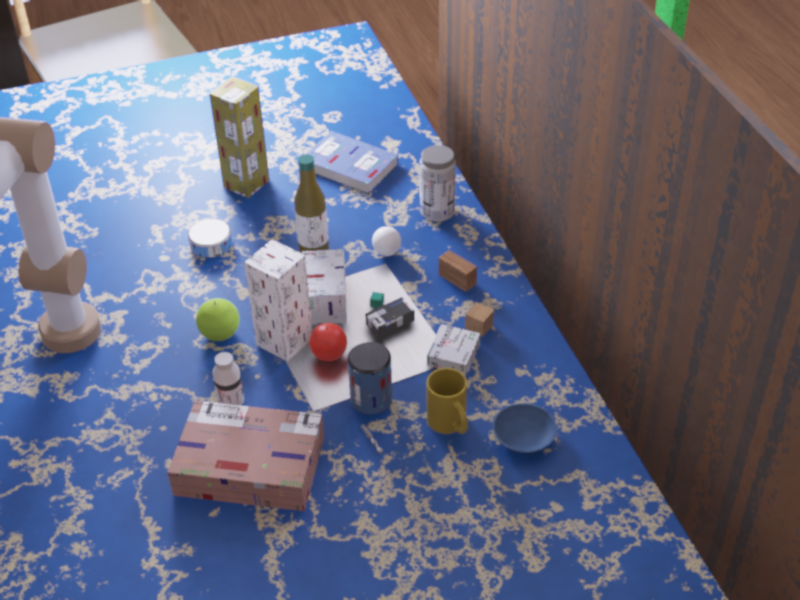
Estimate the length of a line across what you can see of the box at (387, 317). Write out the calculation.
Physical size ≈ 8.7 cm
Endpoints: (369, 326), (411, 307)
Size in the image = √((411 − 369)² + (326 − 307)²) = 46 px
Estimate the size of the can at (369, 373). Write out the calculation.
Physical size ≈ 12.5 cm
Endpoints: (368, 342), (371, 414)
Size in the image = √((371 − 368)² + (414 − 342)²) = 72 px
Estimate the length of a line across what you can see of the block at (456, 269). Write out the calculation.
Physical size ≈ 8.6 cm
Endpoints: (438, 258), (476, 282)
Size in the image = √((476 − 438)² + (282 − 258)²) = 45 px
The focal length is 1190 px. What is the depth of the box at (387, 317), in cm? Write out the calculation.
Depth = focal length × physical size / size in the image = 1190 × 8.7 / 46 = 225.1 cm
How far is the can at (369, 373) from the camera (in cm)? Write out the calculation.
Depth = focal length × physical size / size in the image = 1190 × 12.5 / 72 = 206.6 cm
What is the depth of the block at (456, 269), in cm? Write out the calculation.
Depth = focal length × physical size / size in the image = 1190 × 8.6 / 45 = 227.4 cm
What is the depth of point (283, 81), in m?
2.811
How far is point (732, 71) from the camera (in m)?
4.198
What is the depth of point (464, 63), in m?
2.974
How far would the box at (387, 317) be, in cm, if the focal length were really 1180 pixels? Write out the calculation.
Depth = focal length × physical size / size in the image = 1180 × 8.7 / 46 = 223.2 cm
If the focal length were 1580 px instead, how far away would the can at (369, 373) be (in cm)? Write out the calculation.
Depth = focal length × physical size / size in the image = 1580 × 12.5 / 72 = 274.3 cm
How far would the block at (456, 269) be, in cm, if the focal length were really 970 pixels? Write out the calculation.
Depth = focal length × physical size / size in the image = 970 × 8.6 / 45 = 185.4 cm
